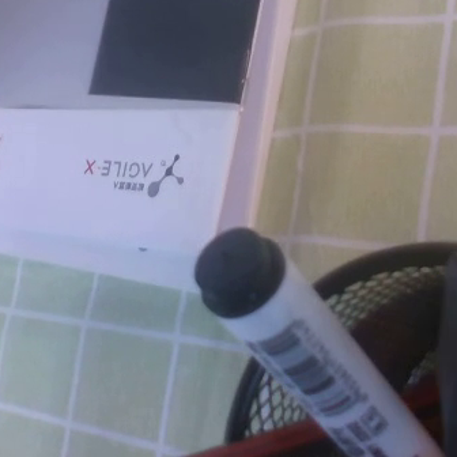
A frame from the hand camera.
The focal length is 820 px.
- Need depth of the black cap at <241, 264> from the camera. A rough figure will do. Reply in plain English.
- In camera coordinates, the black cap at <241, 264> has a depth of 134 millimeters.
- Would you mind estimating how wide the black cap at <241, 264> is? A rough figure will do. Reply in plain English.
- The true width of the black cap at <241, 264> is 15 millimeters.
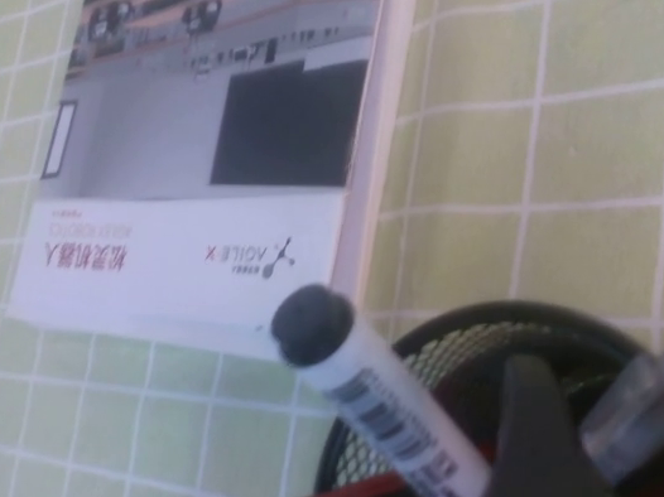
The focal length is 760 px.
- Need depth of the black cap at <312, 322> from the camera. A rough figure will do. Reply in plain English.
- In camera coordinates, the black cap at <312, 322> has a depth of 134 millimeters.
